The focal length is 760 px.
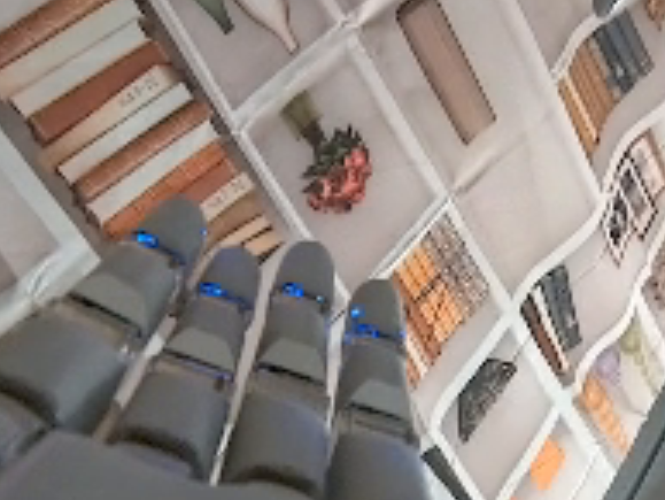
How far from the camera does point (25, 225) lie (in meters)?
0.608

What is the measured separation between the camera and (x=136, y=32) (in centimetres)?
66.1

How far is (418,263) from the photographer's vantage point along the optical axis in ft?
2.697

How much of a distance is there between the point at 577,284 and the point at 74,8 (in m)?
0.647

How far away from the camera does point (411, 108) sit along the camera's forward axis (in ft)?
2.739

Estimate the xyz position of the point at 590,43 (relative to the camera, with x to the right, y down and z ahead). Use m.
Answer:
(0.346, -0.252, 0.996)

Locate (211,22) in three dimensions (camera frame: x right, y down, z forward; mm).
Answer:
(-102, -184, 709)

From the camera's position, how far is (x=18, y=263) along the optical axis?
23.63 inches

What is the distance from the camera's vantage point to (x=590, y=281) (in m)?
0.974

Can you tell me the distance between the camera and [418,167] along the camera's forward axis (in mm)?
833

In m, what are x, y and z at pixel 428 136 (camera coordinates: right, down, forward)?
(0.110, -0.114, 0.844)

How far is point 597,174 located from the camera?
0.986 m

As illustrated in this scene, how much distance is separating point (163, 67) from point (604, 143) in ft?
1.982

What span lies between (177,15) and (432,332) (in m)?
0.386

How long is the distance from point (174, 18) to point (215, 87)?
0.196 feet

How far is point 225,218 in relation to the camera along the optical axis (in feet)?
2.290
